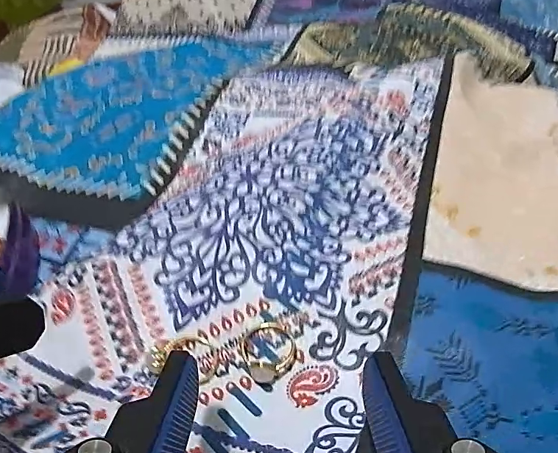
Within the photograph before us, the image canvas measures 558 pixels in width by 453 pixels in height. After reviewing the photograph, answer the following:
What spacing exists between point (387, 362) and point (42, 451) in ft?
0.37

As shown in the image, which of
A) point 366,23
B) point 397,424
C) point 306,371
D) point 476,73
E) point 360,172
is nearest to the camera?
point 397,424

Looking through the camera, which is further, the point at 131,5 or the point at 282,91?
the point at 131,5

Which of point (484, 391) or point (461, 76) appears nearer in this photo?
point (484, 391)

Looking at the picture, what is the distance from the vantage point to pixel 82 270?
187 millimetres

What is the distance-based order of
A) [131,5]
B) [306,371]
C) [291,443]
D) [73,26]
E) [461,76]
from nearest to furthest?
[291,443], [306,371], [461,76], [131,5], [73,26]

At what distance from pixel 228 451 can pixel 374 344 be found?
6.1 centimetres

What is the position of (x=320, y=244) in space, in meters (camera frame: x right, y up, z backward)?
(0.017, -0.007, -0.183)

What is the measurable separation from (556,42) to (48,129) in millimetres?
569

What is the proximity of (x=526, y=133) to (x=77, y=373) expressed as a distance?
0.28m

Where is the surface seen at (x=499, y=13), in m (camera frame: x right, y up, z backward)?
(0.300, 0.295, -0.521)

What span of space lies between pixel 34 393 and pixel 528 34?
0.61m

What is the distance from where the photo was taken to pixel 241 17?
56.2cm

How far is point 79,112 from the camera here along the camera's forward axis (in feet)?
1.14

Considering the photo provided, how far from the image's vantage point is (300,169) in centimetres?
20.7

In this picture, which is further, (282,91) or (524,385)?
(282,91)

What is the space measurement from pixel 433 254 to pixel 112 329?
13.1cm

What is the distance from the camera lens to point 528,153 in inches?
9.52

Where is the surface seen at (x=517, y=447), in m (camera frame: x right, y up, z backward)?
(0.073, -0.066, -0.113)

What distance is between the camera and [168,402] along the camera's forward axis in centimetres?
8.9

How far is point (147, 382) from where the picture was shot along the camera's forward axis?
14.9 cm

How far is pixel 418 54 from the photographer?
404 mm

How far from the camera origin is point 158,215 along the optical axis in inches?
7.88
